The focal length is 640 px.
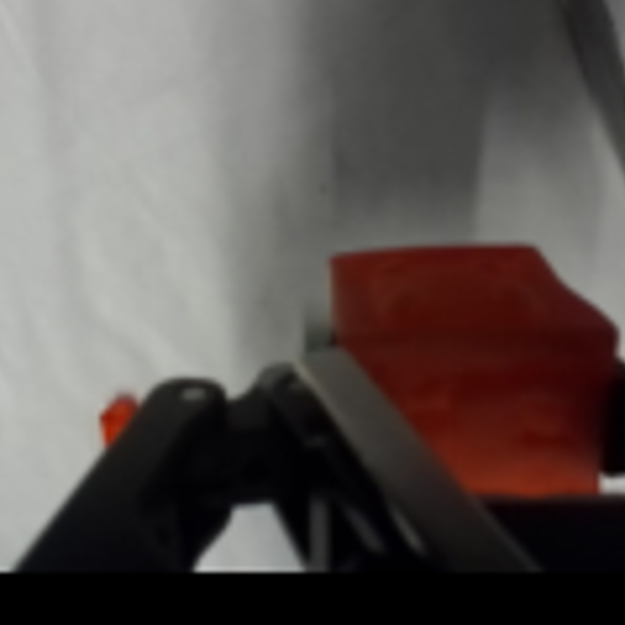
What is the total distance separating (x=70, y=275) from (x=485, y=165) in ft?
0.621

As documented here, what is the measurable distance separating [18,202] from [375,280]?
19.7cm

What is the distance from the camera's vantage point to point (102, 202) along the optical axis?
276 mm

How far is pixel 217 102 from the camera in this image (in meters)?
0.258

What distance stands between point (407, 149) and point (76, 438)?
208 mm

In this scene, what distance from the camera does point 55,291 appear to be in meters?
0.291

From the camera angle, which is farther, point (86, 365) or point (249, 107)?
point (86, 365)

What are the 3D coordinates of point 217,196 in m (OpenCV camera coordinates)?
(-0.041, -0.050, 0.272)

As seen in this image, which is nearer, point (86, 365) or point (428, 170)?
point (428, 170)

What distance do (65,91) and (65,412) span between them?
15.0cm

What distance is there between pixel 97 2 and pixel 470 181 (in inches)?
6.70

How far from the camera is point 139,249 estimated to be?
282 mm

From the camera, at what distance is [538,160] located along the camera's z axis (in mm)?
260

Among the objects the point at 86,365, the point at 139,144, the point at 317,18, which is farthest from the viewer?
the point at 86,365

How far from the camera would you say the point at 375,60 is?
0.249m

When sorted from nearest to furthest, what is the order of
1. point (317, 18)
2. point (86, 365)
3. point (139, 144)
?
point (317, 18) < point (139, 144) < point (86, 365)

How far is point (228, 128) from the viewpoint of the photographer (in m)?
0.262

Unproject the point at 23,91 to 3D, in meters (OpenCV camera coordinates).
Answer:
(-0.122, -0.093, 0.261)

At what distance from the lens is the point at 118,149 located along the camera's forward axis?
0.268m

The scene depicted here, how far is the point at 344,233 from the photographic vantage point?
274 mm

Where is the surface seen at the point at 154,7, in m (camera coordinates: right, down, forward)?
(-0.064, -0.123, 0.247)
